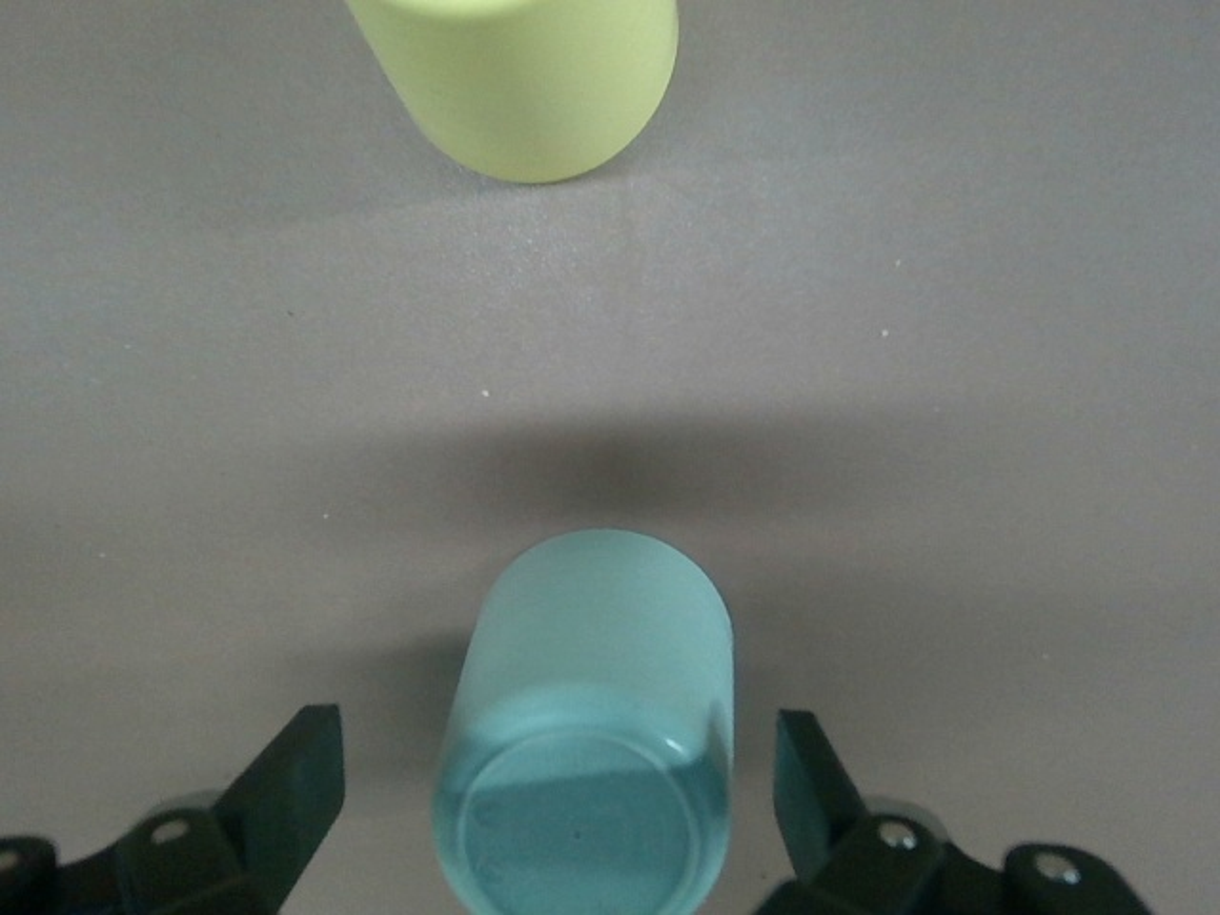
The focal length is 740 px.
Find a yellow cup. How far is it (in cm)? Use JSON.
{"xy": [530, 90], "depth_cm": 14.6}
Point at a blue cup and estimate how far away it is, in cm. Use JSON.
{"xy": [582, 799], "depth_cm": 12.6}
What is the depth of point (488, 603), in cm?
19.1
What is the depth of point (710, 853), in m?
0.129
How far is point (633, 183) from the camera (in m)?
0.195
